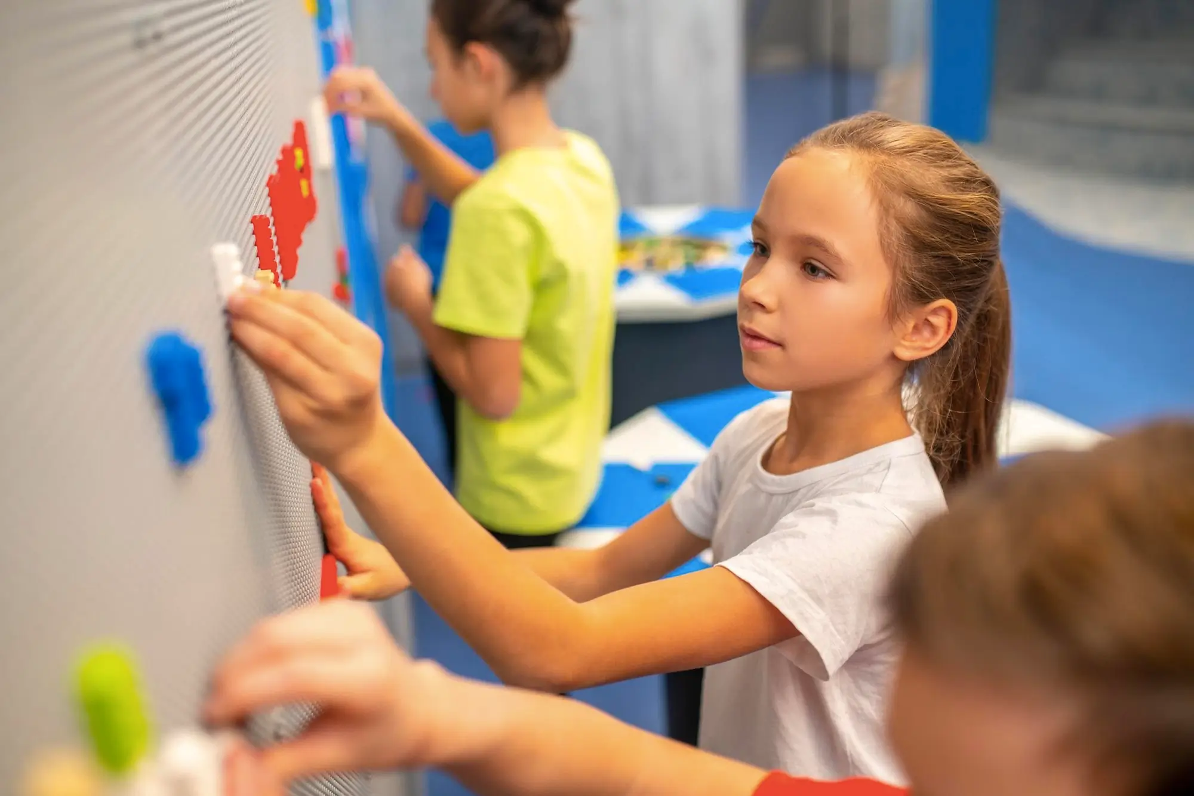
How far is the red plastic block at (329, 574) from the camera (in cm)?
71.5
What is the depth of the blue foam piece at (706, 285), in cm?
199.8
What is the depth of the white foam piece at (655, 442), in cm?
149.0
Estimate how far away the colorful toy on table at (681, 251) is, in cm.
221.1
